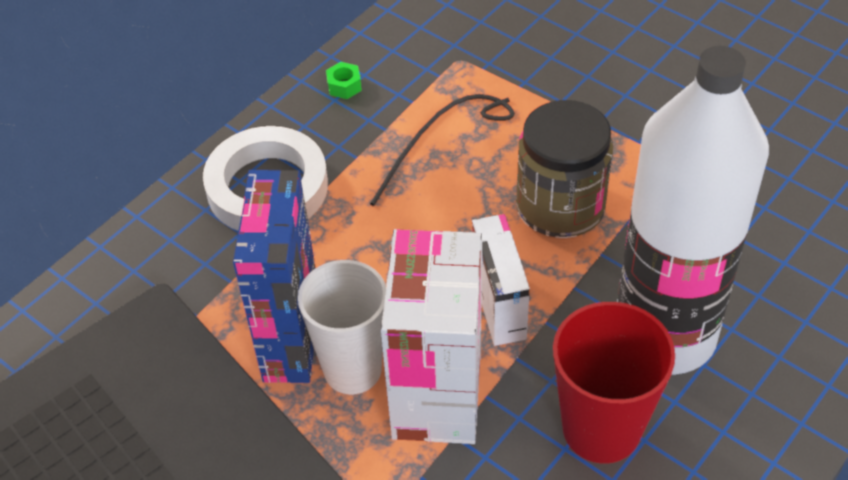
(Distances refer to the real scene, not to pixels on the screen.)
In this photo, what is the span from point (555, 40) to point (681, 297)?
42.8cm

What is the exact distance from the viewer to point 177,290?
1099 mm

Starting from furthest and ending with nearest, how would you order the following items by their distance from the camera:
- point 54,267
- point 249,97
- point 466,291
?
1. point 249,97
2. point 54,267
3. point 466,291

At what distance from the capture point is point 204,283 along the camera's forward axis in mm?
1103

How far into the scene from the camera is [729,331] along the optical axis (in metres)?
1.054

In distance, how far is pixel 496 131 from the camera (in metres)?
1.206

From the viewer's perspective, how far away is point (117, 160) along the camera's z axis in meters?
2.292

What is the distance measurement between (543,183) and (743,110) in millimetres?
260

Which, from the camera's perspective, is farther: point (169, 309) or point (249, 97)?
point (249, 97)

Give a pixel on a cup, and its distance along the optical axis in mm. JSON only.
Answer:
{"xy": [610, 369], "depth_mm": 988}

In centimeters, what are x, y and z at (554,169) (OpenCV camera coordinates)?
(11.1, -6.0, 105.0)

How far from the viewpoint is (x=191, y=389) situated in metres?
1.020

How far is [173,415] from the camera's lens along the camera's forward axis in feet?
3.296

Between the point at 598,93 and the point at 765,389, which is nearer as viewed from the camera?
the point at 765,389

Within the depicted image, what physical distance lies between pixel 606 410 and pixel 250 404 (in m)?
0.296

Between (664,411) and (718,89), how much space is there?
1.006 ft

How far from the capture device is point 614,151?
118.5 cm

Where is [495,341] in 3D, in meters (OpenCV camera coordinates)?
(0.060, 0.086, 1.045)
